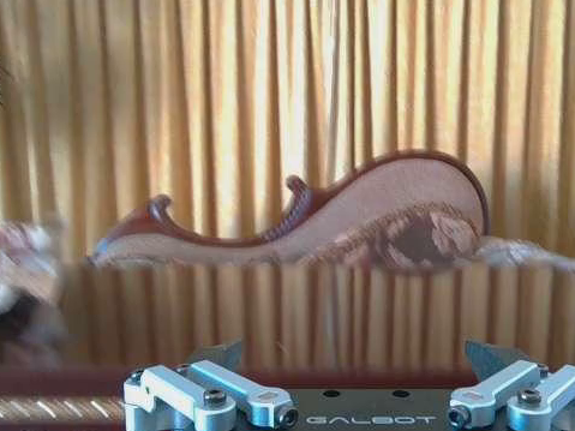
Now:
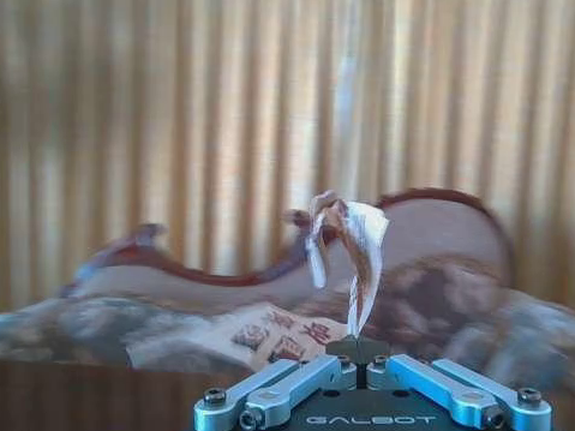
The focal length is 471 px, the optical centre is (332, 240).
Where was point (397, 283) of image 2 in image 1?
[386, 231]
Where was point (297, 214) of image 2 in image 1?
[293, 180]
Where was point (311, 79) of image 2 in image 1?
[298, 59]
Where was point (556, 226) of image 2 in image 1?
[528, 182]
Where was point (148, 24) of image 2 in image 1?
[143, 15]
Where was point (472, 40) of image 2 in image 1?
[443, 16]
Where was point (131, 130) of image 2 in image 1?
[134, 115]
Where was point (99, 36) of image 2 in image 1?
[98, 28]
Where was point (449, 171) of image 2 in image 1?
[429, 137]
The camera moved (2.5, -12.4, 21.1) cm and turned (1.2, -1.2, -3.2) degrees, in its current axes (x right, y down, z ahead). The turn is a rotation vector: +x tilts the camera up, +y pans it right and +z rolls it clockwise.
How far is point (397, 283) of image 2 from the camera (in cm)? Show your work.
Match in image 1: (386, 231)
Lens distortion: small
With the camera's turn undone = (386, 231) rotated by (-1.2, 1.2, 3.2) degrees = (396, 244)
Parallax in y = 244 - 283 = -39 px
Pixels from centre = 244 - 240 = 4 px
Depth = (focal length * move down - pixels from centre * move ahead) / parallax = (471 * (-12.4) - 4 * 21.1) / (-39) = (-5840.4 - 84.4) / (-39) = -5924.8 / (-39) = 151.9 cm
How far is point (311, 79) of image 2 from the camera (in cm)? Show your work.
Match in image 1: (298, 59)
Lens distortion: small
With the camera's turn undone = (298, 59) rotated by (-1.2, 1.2, 3.2) degrees = (318, 69)
Parallax in y = 69 - 79 = -10 px
Pixels from centre = 69 - 240 = -171 px
Depth = (focal length * move down - pixels from centre * move ahead) / parallax = (471 * (-12.4) - (-171) * 21.1) / (-10) = (-5840.4 - (-3608.1)) / (-10) = -2232.3 / (-10) = 223.2 cm
